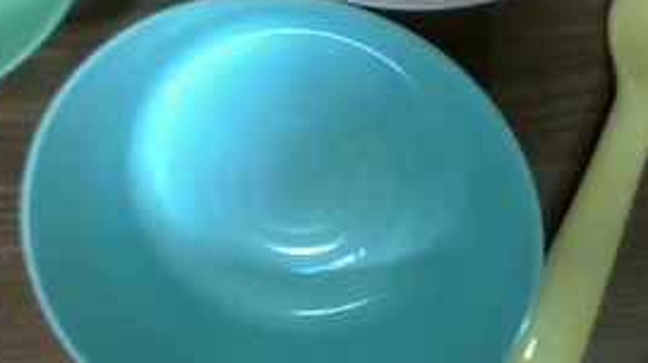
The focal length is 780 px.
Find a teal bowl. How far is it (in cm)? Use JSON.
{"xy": [286, 239], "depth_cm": 22.8}
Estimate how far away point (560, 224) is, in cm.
21.8
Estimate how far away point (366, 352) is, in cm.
21.8
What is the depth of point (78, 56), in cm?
21.9
